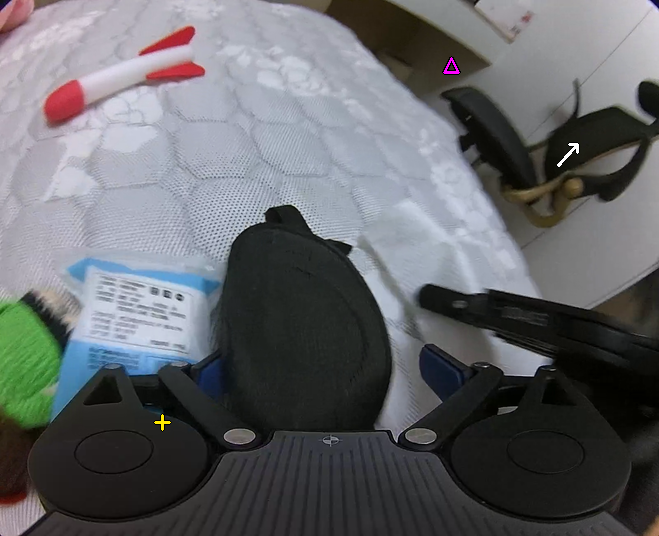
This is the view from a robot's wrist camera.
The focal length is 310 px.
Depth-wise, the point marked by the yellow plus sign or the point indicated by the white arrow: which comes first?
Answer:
The point marked by the yellow plus sign is nearer the lens.
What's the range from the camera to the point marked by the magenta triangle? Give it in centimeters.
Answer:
Close to 117.1 centimeters.
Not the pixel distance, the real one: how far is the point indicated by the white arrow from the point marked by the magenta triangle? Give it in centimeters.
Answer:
It's about 79.5 centimeters.
